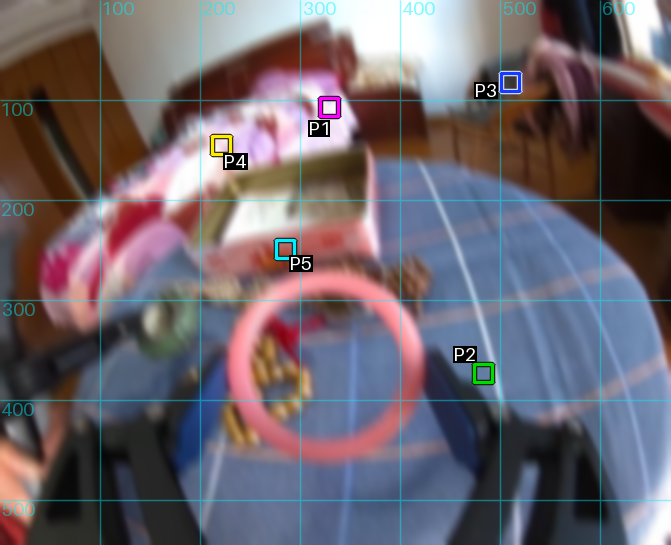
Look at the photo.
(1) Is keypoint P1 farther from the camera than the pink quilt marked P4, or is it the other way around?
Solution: keypoint P1
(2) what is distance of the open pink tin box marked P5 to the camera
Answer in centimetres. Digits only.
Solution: 25.8
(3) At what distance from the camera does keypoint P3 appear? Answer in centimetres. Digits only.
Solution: 91.4
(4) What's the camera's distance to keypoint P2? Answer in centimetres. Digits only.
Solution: 15.6
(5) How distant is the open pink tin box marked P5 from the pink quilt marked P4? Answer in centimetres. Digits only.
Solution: 82.5
